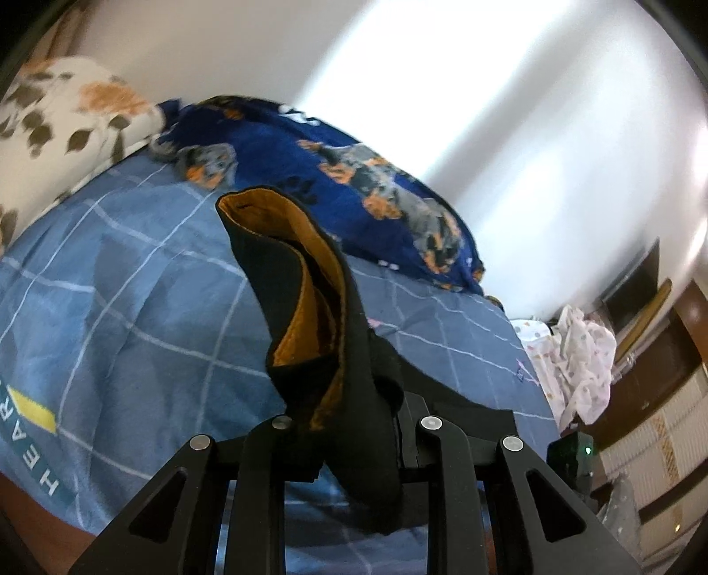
Would you say point (249, 410) or point (409, 184) is farther from the camera? Answer: point (409, 184)
How far does the camera sit from point (353, 505) in millimeters? Just the number. Answer: 201
Can you tell if point (519, 317) is closer to the camera than point (284, 436)? True or false? Answer: False
